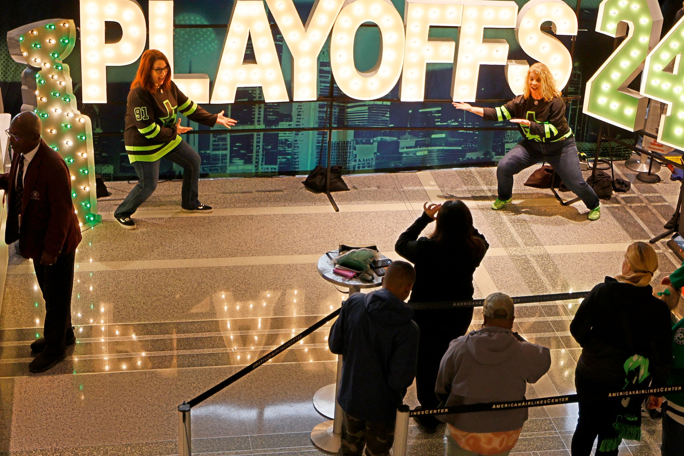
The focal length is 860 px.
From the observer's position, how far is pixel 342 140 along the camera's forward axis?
9.11 m

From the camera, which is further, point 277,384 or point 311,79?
point 311,79

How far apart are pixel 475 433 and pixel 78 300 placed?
3674mm

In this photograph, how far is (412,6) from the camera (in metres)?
7.94

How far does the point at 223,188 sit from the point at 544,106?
3.24 m

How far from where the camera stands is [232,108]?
8.77 meters

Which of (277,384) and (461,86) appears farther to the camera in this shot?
(461,86)

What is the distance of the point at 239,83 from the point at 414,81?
1.68m

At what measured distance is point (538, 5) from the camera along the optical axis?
8.12m

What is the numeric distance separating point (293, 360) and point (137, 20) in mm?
3442

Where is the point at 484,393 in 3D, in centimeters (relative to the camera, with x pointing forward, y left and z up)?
(394, -65, -76)

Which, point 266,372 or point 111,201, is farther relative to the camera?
point 111,201

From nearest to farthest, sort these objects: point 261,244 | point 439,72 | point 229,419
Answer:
point 229,419 → point 261,244 → point 439,72

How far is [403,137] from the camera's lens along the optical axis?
9241 mm

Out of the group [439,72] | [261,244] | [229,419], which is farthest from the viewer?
[439,72]

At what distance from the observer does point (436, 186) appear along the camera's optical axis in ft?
29.3

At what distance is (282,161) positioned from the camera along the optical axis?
9.09 metres

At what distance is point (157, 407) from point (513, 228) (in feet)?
13.0

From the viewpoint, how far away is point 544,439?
15.9 feet

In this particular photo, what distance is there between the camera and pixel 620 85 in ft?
26.9

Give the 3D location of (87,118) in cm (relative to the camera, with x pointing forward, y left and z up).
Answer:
(733, 214, 92)

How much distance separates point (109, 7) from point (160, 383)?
3.51 m

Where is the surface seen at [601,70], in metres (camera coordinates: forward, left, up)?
(8.23, -2.49, 1.51)
